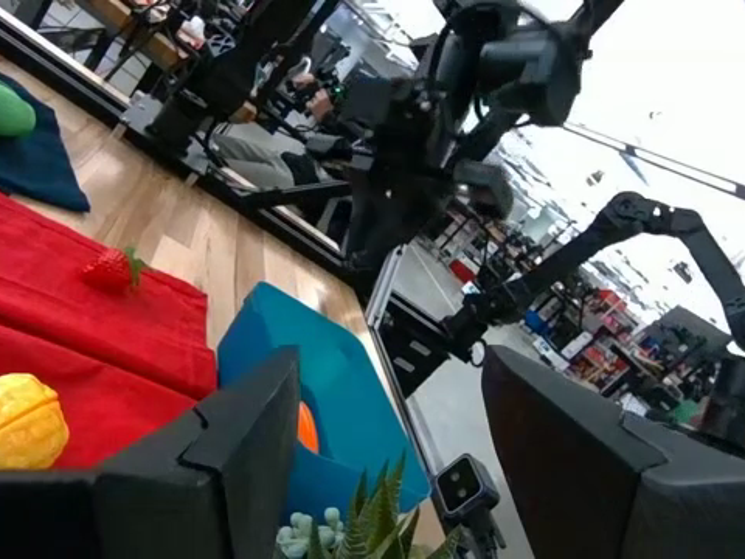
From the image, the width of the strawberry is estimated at 3.8 cm.
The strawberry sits 38.5 cm from the camera.
